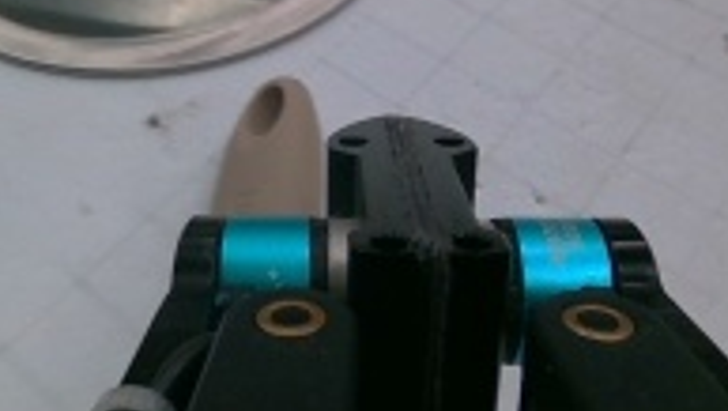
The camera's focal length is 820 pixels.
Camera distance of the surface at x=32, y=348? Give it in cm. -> 15.8 cm
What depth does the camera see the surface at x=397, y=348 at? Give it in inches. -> 3.0 in
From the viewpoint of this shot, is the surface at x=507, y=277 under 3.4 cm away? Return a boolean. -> false
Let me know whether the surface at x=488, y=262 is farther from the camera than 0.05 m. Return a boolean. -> true
